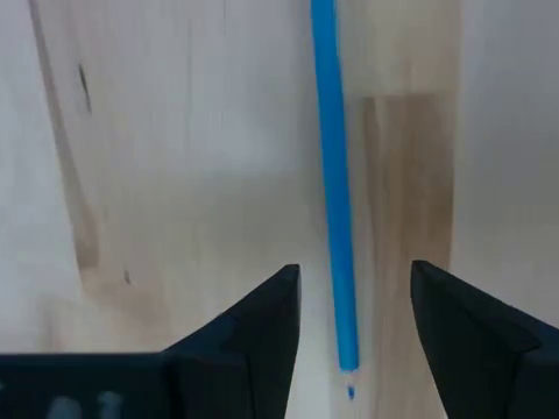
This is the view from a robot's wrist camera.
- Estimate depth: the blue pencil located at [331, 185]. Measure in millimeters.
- 123 mm from the camera.
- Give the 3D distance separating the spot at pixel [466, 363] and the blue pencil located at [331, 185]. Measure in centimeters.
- About 6.8 cm, straight-line.
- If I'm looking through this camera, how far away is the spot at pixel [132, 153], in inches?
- Looks like 5.2 in.
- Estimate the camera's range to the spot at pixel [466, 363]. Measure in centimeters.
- About 7.0 cm from the camera.
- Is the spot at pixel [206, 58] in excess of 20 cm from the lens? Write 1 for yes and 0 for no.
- 0
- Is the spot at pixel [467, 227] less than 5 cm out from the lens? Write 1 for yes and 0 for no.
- 0
